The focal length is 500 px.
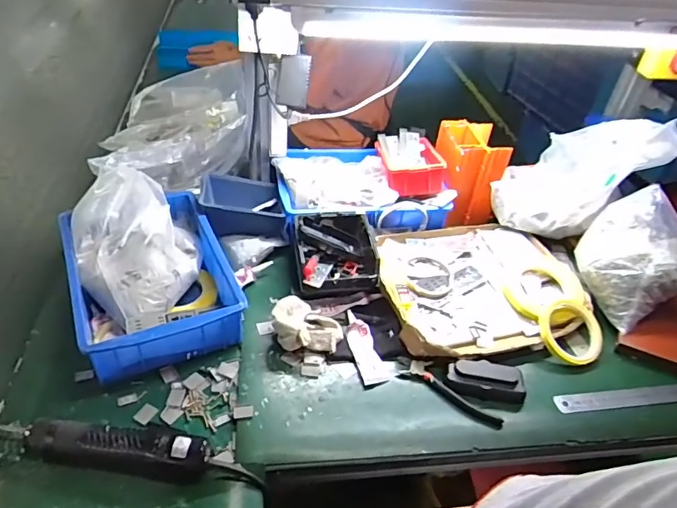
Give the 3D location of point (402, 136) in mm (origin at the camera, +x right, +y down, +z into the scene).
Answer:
(120, -221, 937)

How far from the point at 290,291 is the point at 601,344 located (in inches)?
18.09

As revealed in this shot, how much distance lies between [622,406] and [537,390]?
106 millimetres

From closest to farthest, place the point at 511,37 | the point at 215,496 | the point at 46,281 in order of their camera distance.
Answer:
the point at 215,496 < the point at 46,281 < the point at 511,37

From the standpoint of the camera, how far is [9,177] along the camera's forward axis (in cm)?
96.0

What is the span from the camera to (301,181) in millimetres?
836

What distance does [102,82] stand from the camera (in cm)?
130.3

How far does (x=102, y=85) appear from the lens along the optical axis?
1.287 metres

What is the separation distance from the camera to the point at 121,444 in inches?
21.45

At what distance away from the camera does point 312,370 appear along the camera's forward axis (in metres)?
0.671

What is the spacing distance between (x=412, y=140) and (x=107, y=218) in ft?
1.774

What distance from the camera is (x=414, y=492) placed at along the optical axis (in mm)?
1071

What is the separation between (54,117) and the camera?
114.0 cm

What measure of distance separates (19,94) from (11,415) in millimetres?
950

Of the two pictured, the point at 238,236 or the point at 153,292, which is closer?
the point at 153,292

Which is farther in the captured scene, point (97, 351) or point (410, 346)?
point (410, 346)

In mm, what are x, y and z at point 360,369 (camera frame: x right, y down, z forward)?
(30, 156, 675)

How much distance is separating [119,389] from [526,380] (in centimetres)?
52.9

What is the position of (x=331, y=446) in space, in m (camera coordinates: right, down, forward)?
(-0.008, 0.229, 0.593)

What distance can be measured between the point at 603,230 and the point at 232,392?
0.615 metres

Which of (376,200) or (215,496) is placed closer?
(215,496)

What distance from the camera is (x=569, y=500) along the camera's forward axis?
228 mm

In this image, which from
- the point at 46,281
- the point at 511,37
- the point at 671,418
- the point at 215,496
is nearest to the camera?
the point at 215,496
